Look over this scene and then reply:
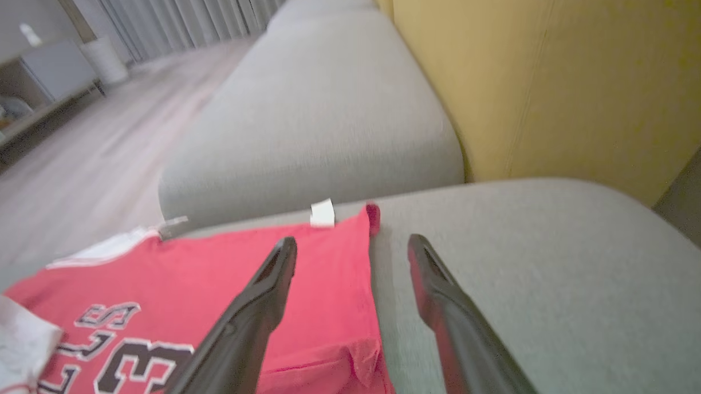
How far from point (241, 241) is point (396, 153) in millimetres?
274

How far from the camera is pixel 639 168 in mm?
388

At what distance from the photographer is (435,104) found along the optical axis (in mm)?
532

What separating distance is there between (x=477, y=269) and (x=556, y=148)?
25.4cm

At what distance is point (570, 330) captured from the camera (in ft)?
0.591

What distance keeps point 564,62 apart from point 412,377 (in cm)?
35.0

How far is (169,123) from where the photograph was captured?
1622mm

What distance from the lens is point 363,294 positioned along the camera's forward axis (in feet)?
0.641

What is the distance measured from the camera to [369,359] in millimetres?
161

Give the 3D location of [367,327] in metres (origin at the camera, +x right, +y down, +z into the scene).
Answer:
(0.011, 0.088, 0.183)

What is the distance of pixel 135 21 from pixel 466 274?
4.021m

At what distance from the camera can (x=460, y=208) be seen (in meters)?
0.294

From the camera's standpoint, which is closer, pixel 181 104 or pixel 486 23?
pixel 486 23

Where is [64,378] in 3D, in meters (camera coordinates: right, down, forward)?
(-0.225, 0.141, 0.196)

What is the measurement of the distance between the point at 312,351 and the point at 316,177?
12.93 inches

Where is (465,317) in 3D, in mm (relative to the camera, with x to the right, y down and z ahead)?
(31, 32, 73)

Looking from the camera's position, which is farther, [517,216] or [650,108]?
[650,108]

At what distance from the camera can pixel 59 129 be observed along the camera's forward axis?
77.81 inches

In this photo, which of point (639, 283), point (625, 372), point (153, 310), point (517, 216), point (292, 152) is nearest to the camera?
point (625, 372)

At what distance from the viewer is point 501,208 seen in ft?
0.936

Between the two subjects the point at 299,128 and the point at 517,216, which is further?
the point at 299,128

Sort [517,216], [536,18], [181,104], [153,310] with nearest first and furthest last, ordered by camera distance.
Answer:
[153,310], [517,216], [536,18], [181,104]

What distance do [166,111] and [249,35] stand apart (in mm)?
1673
